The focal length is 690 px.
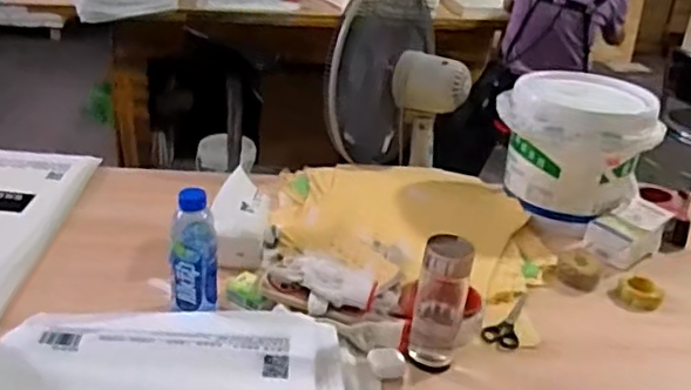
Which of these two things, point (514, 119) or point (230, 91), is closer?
point (514, 119)

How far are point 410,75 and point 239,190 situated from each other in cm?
50.5

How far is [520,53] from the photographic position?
2.347 meters

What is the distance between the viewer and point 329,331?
0.935m

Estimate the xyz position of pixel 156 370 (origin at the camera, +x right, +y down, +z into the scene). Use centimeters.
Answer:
(-23.2, 21.5, 82.6)

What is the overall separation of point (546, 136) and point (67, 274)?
0.837 metres

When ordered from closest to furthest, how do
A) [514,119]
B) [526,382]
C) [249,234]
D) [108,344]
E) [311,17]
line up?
[108,344], [526,382], [249,234], [514,119], [311,17]

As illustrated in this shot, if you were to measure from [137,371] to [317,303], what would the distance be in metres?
0.281

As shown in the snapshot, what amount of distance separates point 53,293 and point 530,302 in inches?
29.54

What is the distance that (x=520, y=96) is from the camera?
1287 millimetres

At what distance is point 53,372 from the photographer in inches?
31.32

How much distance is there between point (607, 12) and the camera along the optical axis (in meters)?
2.337

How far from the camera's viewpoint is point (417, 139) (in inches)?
60.59

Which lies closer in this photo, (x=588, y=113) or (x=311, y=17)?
(x=588, y=113)

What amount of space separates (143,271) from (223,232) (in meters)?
0.151

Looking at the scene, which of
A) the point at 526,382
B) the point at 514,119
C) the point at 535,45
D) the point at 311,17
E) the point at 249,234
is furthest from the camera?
the point at 311,17

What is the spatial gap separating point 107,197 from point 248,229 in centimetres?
29.7

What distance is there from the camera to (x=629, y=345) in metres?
1.038

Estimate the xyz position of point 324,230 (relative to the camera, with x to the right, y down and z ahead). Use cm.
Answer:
(-3.8, 6.2, 119.0)

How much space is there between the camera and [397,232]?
1.198m

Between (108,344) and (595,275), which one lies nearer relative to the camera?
(108,344)

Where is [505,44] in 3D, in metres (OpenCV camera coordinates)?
(0.546, -0.523, 2.427)

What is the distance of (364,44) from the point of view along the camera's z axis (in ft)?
4.912
